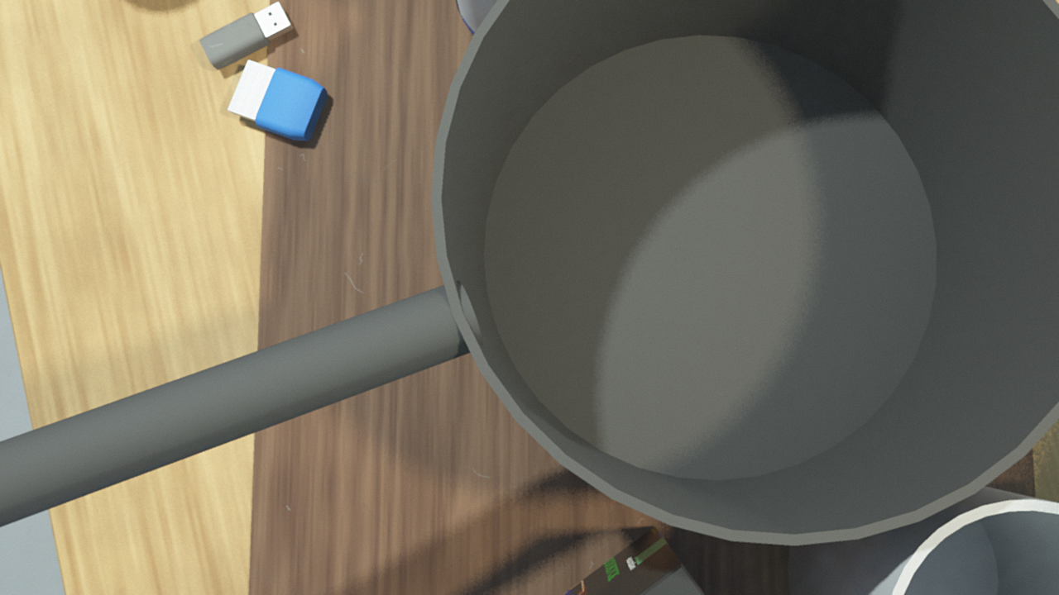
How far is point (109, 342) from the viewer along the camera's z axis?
365mm

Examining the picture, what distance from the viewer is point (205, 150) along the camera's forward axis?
0.373m

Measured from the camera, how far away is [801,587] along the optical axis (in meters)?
0.327

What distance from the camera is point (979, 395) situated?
0.280 meters

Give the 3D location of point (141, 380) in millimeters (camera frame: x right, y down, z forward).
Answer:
(-165, 35, 363)

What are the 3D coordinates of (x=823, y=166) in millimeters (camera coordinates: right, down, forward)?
(124, -55, 358)

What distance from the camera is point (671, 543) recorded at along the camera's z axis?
13.70 inches

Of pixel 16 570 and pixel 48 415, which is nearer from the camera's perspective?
pixel 48 415

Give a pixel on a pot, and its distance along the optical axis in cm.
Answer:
(702, 266), 35.6 cm

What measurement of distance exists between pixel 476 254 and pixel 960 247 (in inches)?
7.44

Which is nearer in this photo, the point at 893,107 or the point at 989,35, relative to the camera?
the point at 989,35

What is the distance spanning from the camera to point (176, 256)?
1.208 feet

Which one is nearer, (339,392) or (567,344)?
(339,392)

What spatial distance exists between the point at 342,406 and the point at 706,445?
151 millimetres

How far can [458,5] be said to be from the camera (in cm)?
35.5

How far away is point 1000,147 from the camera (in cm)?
29.7

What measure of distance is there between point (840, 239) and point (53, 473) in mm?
295

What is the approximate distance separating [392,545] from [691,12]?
0.249 metres
